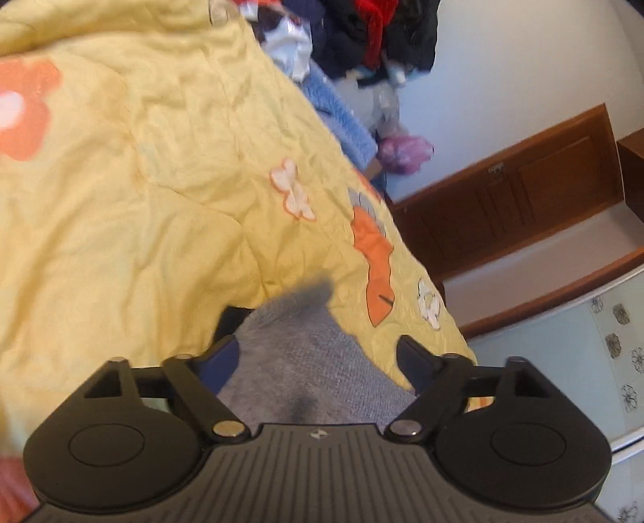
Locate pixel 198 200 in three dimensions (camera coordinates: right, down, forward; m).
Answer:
(-0.080, -0.045, 0.187)

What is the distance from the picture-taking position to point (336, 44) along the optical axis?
0.989 m

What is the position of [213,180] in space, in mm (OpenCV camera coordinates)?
(-75, -63, 203)

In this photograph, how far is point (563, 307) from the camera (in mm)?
1095

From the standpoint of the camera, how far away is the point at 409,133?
187.6 centimetres

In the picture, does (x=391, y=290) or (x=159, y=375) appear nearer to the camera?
(x=159, y=375)

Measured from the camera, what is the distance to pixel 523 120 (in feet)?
5.137

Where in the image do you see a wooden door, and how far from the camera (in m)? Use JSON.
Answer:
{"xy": [523, 200], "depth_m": 1.919}

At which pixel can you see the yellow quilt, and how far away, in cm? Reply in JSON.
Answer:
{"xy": [120, 181], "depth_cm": 14.4}

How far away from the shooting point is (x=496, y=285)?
7.223ft

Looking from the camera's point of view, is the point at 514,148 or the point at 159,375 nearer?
the point at 159,375

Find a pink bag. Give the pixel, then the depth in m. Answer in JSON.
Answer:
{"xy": [404, 153], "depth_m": 1.683}

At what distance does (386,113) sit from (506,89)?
999 millimetres

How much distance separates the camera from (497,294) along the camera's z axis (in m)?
2.127

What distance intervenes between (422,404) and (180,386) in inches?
2.64

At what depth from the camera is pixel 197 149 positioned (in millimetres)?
199

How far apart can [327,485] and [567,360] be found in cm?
145.0

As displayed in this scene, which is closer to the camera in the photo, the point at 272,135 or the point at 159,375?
the point at 159,375

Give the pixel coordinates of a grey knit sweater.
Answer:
(305, 362)

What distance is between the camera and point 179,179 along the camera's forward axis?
0.587 feet

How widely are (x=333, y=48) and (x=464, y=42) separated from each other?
3.585 feet
